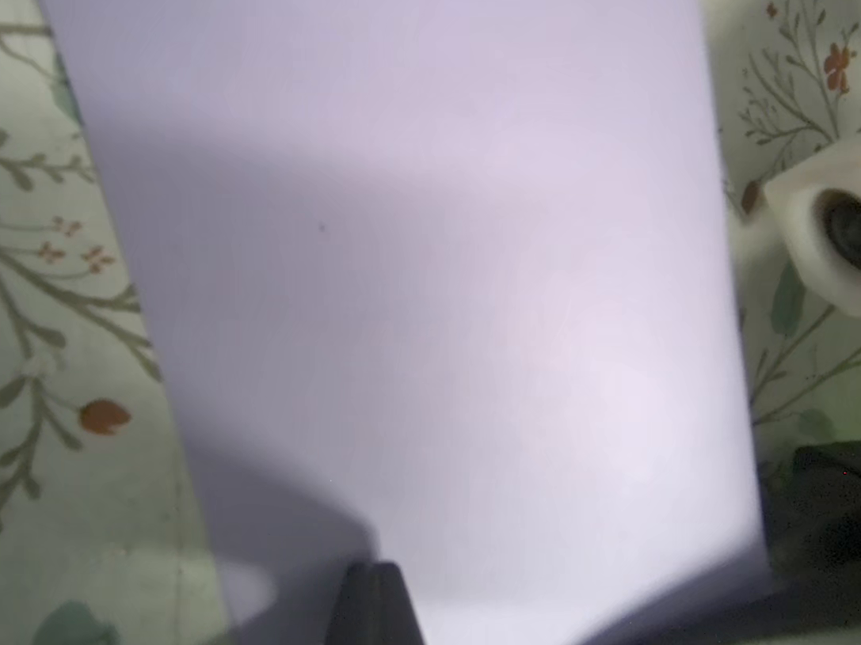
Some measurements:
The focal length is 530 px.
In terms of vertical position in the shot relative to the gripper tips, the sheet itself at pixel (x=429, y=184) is further up.
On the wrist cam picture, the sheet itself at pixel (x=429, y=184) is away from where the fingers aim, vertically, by 6.3 cm up.
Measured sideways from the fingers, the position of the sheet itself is 1.0 cm to the right.
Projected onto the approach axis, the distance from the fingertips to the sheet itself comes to 2.1 cm.
